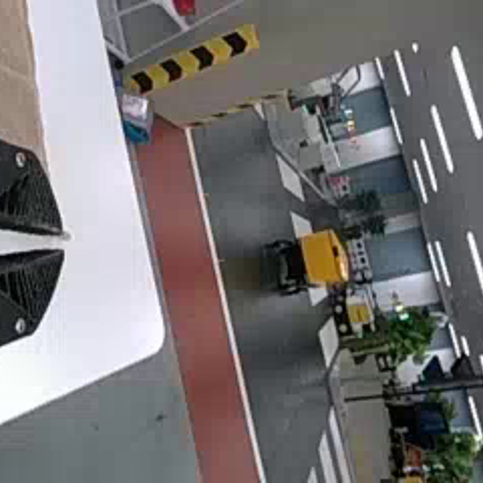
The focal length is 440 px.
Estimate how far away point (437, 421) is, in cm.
1165.4
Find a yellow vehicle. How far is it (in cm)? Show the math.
Location: (310, 256)
Edge pixels: (281, 268), (346, 254)
Span in the image = sqrt((346 - 281)^2 + (268 - 254)^2) = 66 px
Actual span: about 72.8 cm
Distance = focal length * actual span / span in the image = 440 * 72.8 / 66 = 485.3 cm
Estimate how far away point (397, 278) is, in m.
13.566
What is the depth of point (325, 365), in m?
6.375
